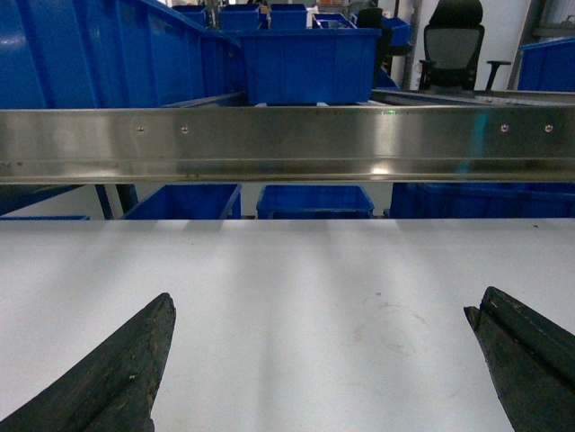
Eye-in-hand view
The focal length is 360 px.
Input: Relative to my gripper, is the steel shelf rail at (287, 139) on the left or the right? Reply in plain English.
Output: Left for the steel shelf rail at (287, 139).
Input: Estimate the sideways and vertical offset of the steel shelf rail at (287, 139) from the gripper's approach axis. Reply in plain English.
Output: Shift 1.7 centimeters to the left and 7.6 centimeters down.
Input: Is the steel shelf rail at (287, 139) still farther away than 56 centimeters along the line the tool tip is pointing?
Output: No.
